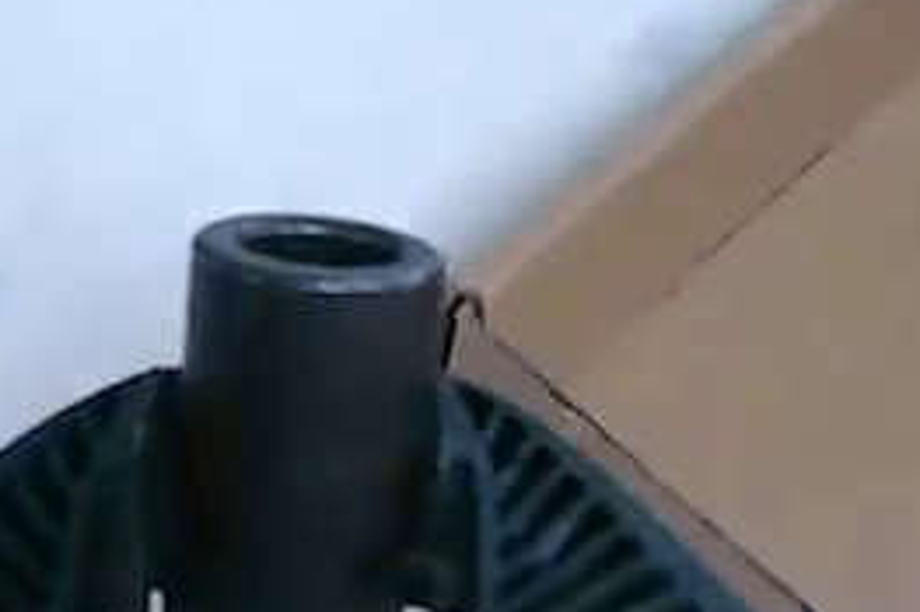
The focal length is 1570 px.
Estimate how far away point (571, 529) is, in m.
0.11
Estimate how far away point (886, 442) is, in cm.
22.8
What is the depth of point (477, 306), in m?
0.21
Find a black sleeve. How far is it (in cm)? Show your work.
Position in the image: (306, 316)
Edges: (179, 465), (436, 489)
Apparent span = sqrt((436 - 179)^2 + (489 - 465)^2) = 258 px
Physical span: about 2.1 cm
Distance = focal length * physical span / apparent span = 1570 * 2.1 / 258 = 12.8 cm
